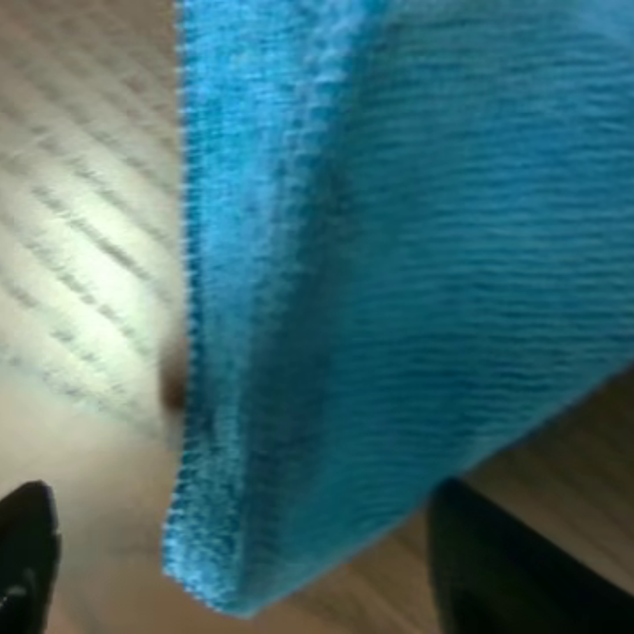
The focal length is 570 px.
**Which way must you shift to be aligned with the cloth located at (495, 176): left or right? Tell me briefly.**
Going by the photo, right.

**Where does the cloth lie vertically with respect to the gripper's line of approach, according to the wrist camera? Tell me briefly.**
Go 56 millimeters up.

